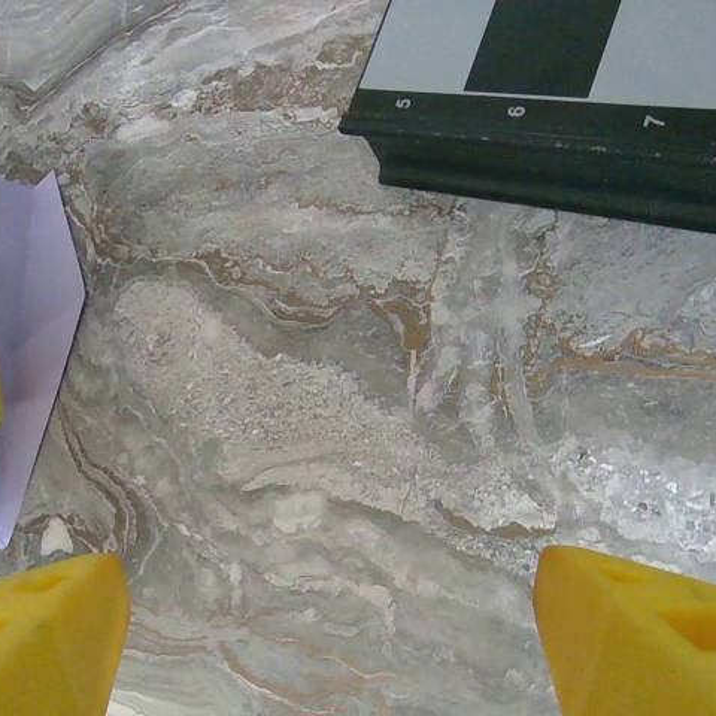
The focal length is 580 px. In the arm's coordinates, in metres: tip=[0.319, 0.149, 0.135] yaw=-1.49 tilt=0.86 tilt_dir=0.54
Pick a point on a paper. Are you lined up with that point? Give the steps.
Paper: at (0, 287)
Spot straight below the gripper: (492, 556)
Error right in the picture: about -0.258 m
Error up in the picture: about 0.147 m
Picture right, in the arm's axes = (cos(yaw), sin(yaw)) = (cos(-1.49), sin(-1.49)) = (0.081, -0.997)
Picture up, in the arm's axes = (-sin(yaw), cos(yaw)) = (0.997, 0.081)
Move = error right * picture right + error up * picture up = -0.258 * (0.081, -0.997) + 0.147 * (0.997, 0.081) = (0.126, 0.269) m
Target = tip + move = (0.319, 0.149) + (0.126, 0.269) = (0.445, 0.418) m
Distance to move = sqrt(0.126^2 + 0.269^2) = 0.297 m
Lined up (within 0.02 m)? 0.297 >= 0.02, so no
